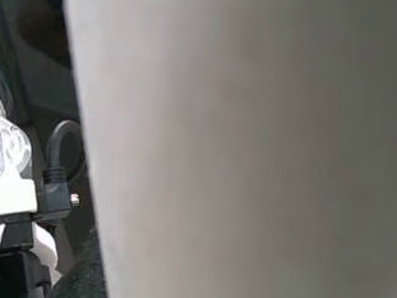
Q: Camera distance of the leg at pixel x=314, y=147?
A: around 55 mm
Q: Distance between the leg at pixel x=314, y=147 and pixel x=327, y=69 please
A: around 8 mm
Q: Along the viewing direction, how far away is pixel x=197, y=21?
A: around 54 mm
Q: Less than 80 mm from the camera: is that where pixel x=327, y=69 is? Answer yes or no.
A: yes
Q: In this picture, how far from the camera is pixel x=230, y=282?
A: around 61 mm
Q: Tell me the distance from the camera to pixel x=117, y=95.
A: around 61 mm
Q: Using depth, how far is pixel x=336, y=26 from pixel x=331, y=224?
A: around 21 mm
